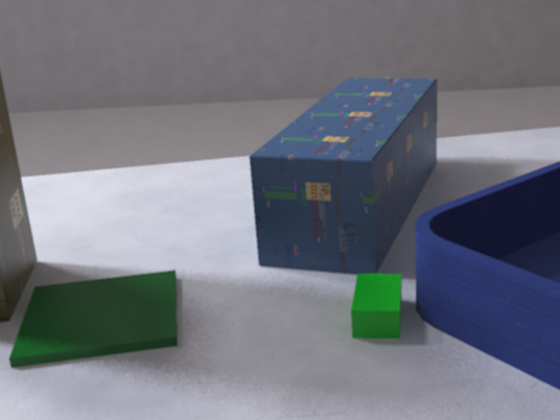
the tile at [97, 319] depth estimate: 434 millimetres
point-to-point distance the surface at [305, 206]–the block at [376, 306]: 90 millimetres
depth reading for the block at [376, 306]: 401 millimetres
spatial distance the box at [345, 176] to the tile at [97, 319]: 155 millimetres
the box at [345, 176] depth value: 452 millimetres
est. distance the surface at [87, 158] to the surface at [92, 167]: 125 millimetres
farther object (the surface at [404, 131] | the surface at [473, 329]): the surface at [404, 131]
